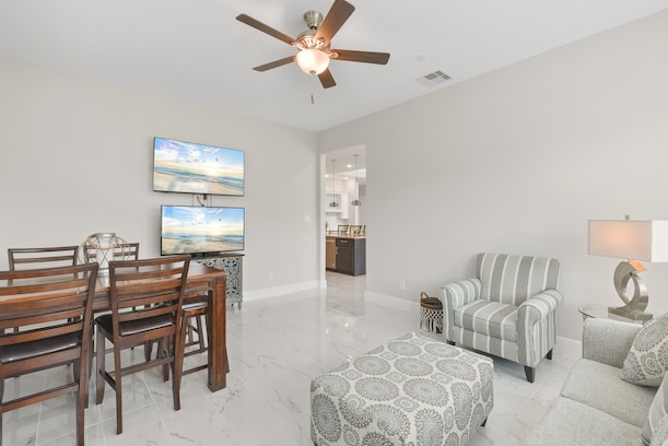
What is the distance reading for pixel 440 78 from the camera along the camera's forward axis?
3492 millimetres

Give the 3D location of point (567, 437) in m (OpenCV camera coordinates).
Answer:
(0.87, 0.80, 1.13)

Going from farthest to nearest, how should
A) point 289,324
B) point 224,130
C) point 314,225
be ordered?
point 314,225 → point 224,130 → point 289,324

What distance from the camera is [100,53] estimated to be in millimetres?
2980

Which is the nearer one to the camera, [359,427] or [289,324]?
[359,427]

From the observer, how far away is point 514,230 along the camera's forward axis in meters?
3.20

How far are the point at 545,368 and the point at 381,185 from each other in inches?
114

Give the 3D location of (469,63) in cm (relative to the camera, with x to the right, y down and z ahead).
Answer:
(141, -165, 317)

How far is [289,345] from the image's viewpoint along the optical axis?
122 inches

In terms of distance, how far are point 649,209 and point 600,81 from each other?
1167mm

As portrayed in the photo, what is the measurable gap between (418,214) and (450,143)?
98 cm

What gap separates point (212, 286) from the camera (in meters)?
2.26

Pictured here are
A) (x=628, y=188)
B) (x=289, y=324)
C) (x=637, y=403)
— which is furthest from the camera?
(x=289, y=324)

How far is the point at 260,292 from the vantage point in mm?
4963

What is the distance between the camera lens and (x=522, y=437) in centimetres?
178

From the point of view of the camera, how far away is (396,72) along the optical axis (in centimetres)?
335

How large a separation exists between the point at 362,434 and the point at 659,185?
2.95 meters

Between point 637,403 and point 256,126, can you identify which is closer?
point 637,403

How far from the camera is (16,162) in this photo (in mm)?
3170

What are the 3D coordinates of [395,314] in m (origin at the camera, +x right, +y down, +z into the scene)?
(0.82, 1.23, 4.13)

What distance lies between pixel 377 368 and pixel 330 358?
125 cm

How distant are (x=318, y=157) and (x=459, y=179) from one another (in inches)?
111

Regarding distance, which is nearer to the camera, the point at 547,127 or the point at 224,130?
the point at 547,127
